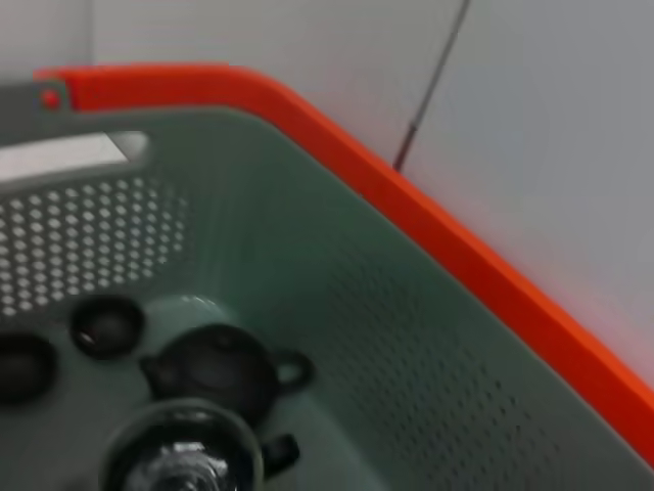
Looking at this photo, what's the depth of the point at (519, 368)? Measure in inches. Answer: 12 inches
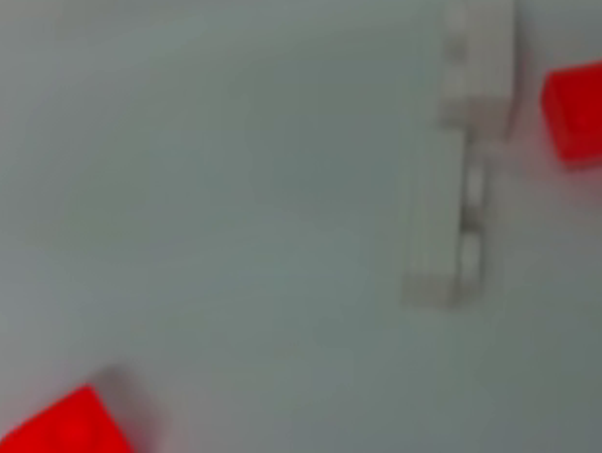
Looking at this photo, what's the depth of the point at (142, 393)? Measure in inches. Answer: 9 inches
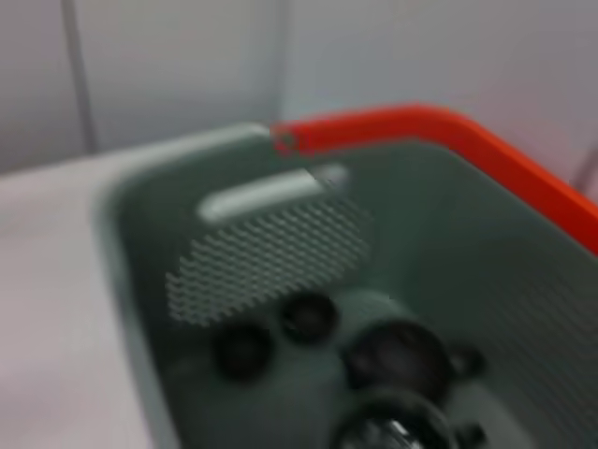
Looking at this photo, what's the depth of the point at (104, 293)? Measure in inches. Answer: 20 inches
